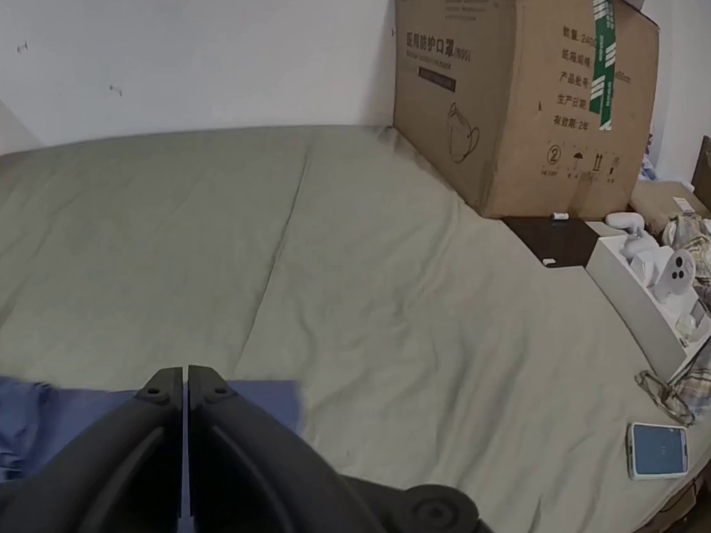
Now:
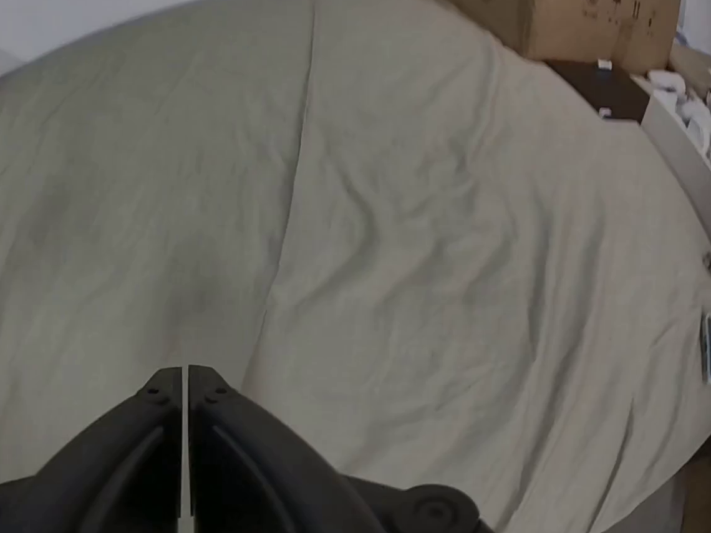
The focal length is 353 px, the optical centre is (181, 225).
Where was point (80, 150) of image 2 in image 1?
[84, 246]
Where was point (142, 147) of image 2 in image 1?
[138, 258]
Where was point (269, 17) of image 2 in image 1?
[266, 160]
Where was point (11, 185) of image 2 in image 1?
[16, 260]
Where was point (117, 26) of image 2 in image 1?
[133, 137]
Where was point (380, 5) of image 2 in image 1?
[363, 161]
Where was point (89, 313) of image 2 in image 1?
[72, 384]
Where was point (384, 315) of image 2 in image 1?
[312, 421]
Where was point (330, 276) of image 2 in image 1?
[273, 387]
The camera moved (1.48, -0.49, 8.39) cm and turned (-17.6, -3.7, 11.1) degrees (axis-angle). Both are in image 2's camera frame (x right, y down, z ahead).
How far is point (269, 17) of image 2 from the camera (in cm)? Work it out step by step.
Match in image 1: (266, 160)
Lens distortion: too large to triangulate
Depth by eye ≈ 64.4 cm
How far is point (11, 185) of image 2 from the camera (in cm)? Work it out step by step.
Match in image 1: (16, 260)
Lens distortion: too large to triangulate
Depth by eye ≈ 53.1 cm
